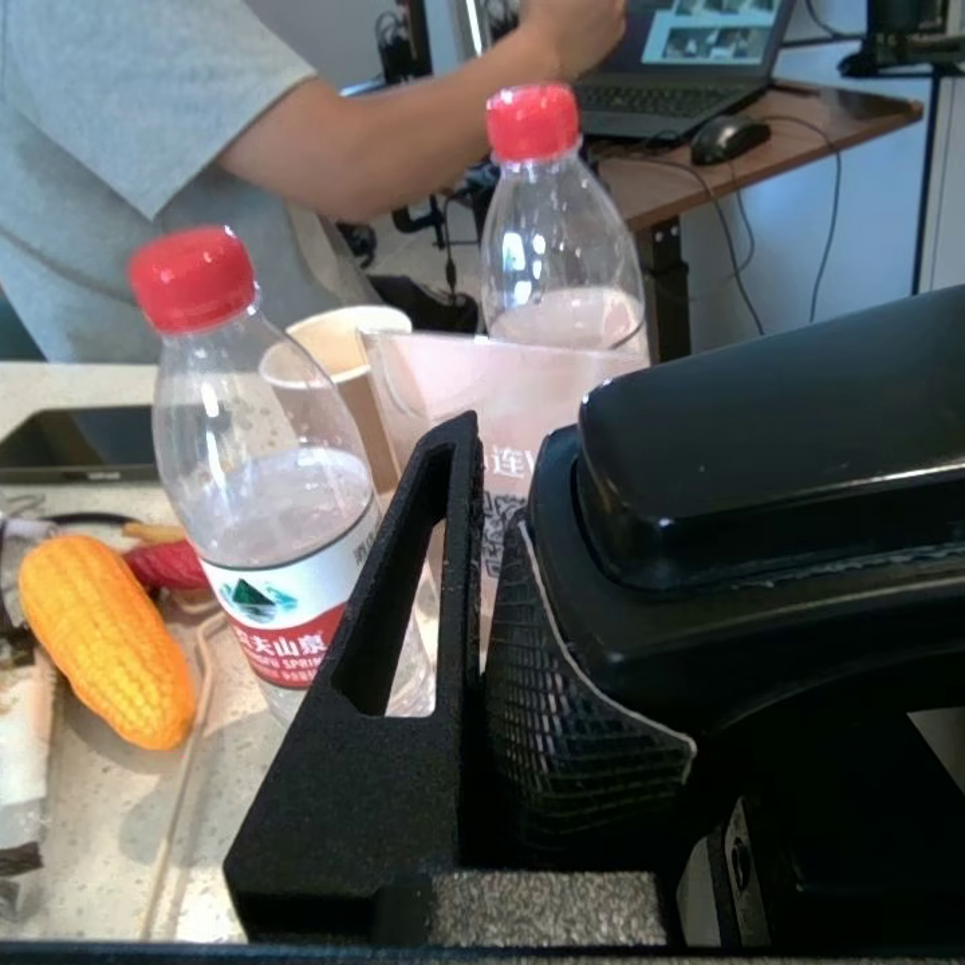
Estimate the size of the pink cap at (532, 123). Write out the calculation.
True span ≈ 3.2 cm
Endpoints: (487, 128), (577, 119)
Apparent span = √((577 − 487)² + (128 − 119)²) = 90 px
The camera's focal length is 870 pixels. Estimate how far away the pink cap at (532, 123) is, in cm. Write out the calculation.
Depth = focal length × true span ÷ apparent span = 870 × 3.2 ÷ 90 = 30.9 cm
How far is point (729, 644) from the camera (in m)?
0.064
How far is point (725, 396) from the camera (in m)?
0.078
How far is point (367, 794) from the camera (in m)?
0.074
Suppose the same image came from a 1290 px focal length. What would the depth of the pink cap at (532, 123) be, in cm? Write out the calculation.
Depth = focal length × true span ÷ apparent span = 1290 × 3.2 ÷ 90 = 45.9 cm
